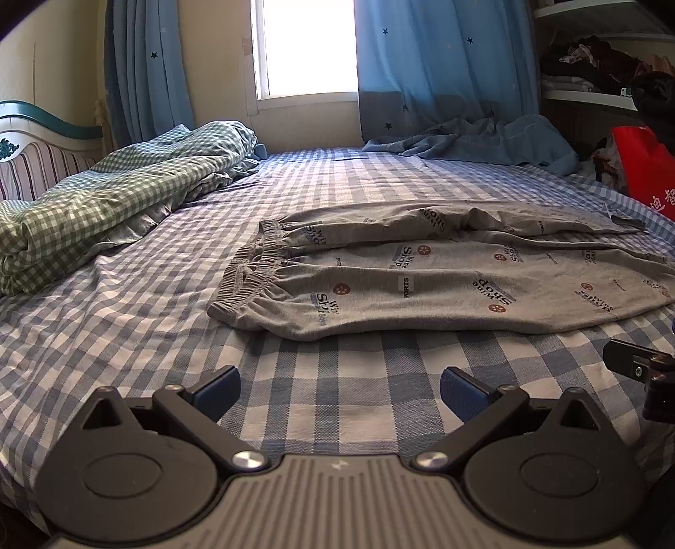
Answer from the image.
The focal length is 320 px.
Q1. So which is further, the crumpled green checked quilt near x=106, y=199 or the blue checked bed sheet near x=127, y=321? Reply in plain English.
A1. The crumpled green checked quilt.

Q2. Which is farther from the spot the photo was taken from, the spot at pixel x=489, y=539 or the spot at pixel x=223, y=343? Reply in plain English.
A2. The spot at pixel x=223, y=343 is more distant.

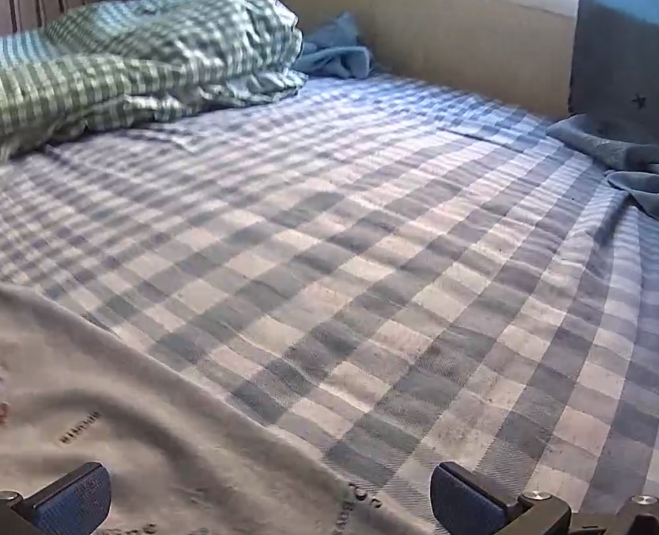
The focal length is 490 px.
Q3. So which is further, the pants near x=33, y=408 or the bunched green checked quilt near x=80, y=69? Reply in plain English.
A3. The bunched green checked quilt.

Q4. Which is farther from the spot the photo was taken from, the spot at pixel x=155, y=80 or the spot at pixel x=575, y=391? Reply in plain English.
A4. The spot at pixel x=155, y=80 is more distant.

